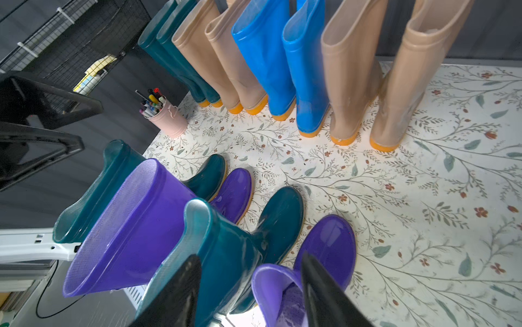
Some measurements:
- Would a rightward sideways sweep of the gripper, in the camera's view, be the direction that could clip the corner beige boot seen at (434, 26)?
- Yes
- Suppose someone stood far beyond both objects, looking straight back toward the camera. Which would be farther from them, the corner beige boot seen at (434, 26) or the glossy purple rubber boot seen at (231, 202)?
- The corner beige boot
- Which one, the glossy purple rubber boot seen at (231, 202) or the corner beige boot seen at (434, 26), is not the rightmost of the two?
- The glossy purple rubber boot
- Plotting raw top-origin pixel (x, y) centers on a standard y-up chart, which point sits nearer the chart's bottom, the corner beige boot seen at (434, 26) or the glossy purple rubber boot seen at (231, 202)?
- The corner beige boot
